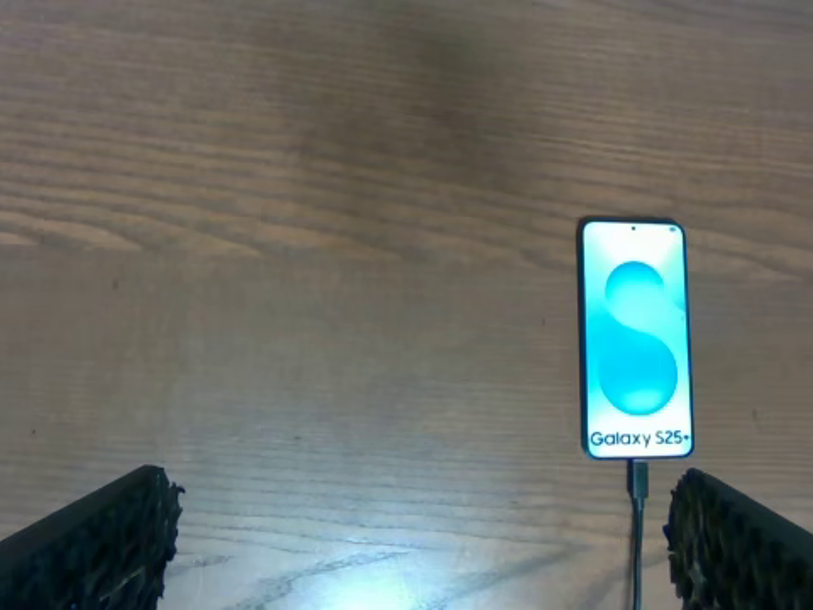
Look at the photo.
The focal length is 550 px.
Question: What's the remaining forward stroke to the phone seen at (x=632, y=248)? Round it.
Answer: 28 centimeters

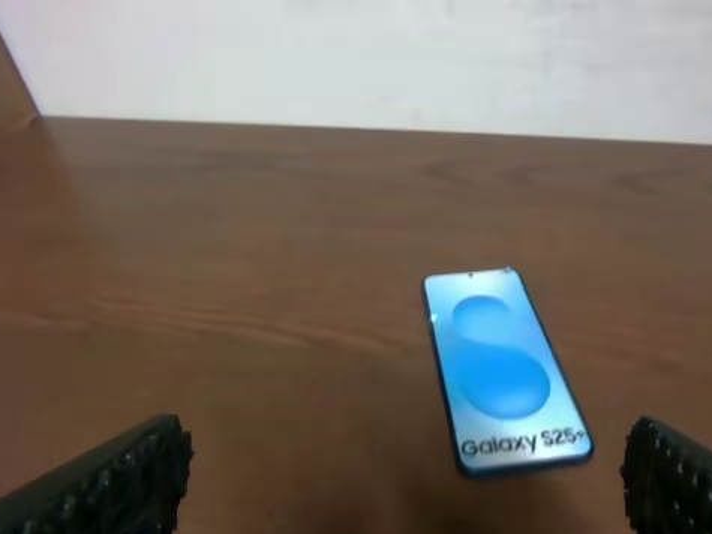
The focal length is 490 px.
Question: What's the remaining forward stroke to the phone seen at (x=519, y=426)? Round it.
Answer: 13 centimeters

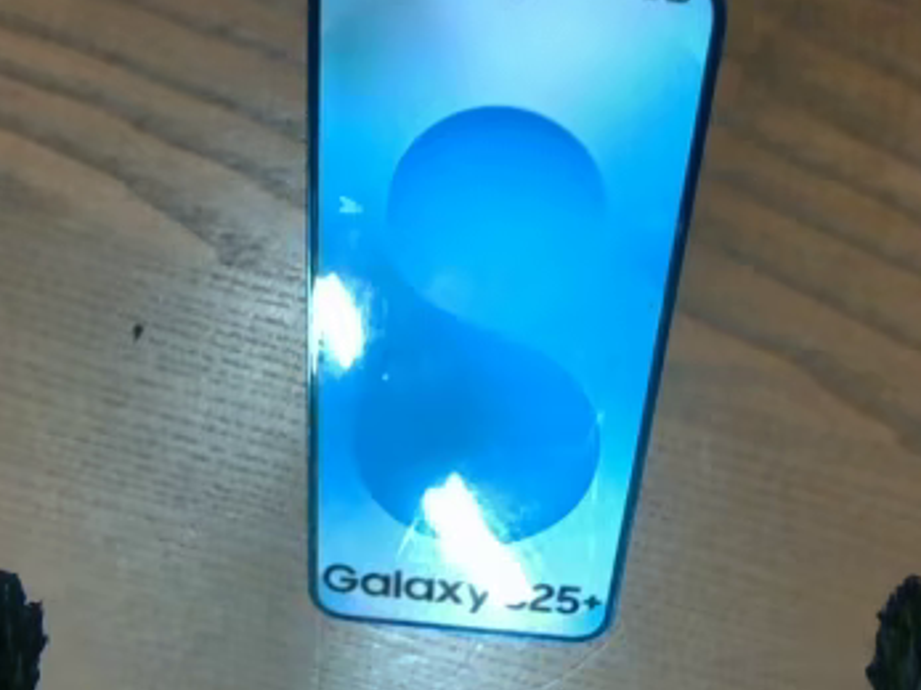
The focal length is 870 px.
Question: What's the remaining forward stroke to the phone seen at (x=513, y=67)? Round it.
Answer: 9 centimeters

